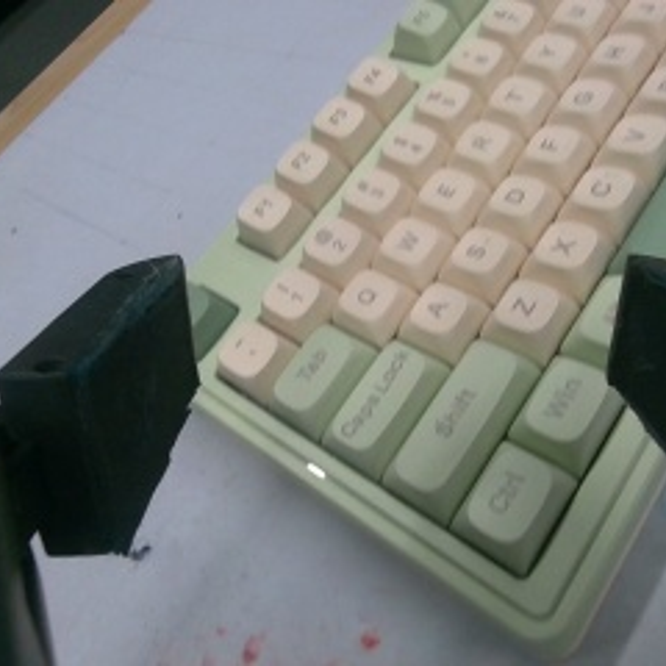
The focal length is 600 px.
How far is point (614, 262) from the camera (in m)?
0.142
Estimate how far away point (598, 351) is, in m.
0.130
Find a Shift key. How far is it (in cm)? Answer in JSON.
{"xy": [464, 423], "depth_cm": 13.1}
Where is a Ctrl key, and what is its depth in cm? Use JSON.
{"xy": [520, 492], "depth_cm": 12.0}
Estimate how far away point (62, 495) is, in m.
0.075
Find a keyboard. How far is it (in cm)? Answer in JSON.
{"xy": [553, 137], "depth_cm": 16.2}
